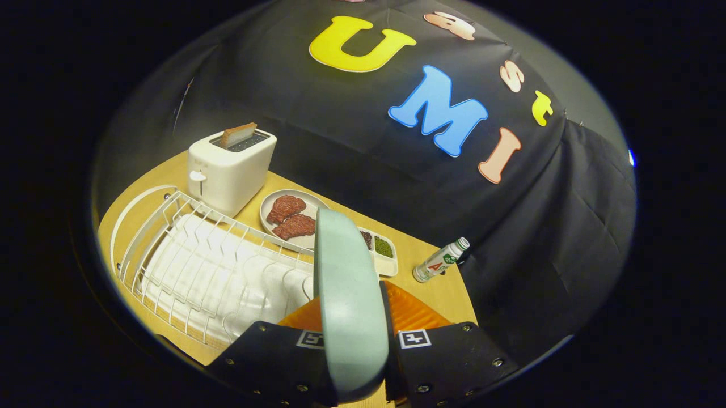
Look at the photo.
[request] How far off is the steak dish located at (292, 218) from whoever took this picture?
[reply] About 42.0 cm from the camera.
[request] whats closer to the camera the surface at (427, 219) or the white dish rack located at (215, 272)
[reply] The white dish rack located at (215, 272) sits closer.
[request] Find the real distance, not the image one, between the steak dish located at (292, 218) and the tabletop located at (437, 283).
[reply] Somewhere around 48.7 cm.
